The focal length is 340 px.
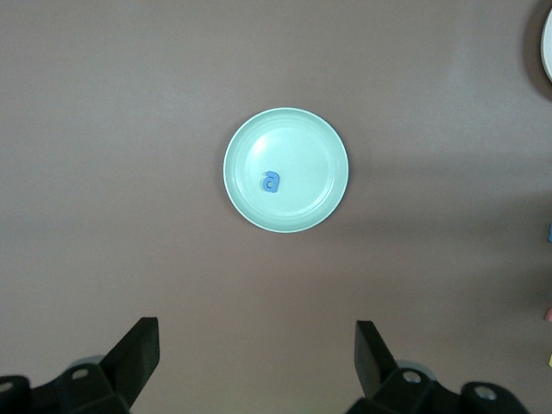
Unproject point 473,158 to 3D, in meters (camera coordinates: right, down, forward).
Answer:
(0.327, -0.088, 0.555)

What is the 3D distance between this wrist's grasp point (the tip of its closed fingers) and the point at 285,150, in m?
0.417

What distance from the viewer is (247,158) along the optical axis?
0.548 m

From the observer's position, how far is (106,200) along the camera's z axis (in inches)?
22.48

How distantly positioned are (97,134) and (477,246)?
0.678 m

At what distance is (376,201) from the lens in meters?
0.571

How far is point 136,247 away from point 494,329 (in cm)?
67.7

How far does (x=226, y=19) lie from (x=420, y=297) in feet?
1.886

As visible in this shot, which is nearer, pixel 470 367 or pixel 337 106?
pixel 337 106

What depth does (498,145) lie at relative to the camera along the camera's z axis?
0.551m

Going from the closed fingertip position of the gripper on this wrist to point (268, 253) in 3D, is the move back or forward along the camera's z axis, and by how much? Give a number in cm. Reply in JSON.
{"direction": "forward", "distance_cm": 42.7}

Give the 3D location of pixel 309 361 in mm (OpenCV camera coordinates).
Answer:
(59, 290, 640)

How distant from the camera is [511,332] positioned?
0.625 meters

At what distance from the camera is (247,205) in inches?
22.03

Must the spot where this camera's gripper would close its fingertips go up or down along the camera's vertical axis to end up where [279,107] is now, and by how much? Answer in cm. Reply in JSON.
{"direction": "up", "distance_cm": 22.9}

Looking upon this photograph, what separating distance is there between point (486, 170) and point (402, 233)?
0.572ft

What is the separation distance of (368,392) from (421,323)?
57.1 centimetres

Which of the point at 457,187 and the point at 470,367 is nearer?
the point at 457,187

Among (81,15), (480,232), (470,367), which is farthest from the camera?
(470,367)

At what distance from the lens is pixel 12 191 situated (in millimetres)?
568

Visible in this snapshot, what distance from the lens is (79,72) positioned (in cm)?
52.7

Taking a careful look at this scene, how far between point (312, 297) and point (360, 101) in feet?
1.144

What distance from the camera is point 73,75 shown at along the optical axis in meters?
0.527

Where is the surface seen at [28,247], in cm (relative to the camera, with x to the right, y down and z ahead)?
(-44.6, 6.5, 58.9)

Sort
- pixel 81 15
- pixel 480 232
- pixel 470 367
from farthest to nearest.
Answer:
pixel 470 367 → pixel 480 232 → pixel 81 15

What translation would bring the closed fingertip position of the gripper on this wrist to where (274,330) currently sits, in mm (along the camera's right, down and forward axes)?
(3, 163, 461)

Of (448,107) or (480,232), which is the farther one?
(480,232)
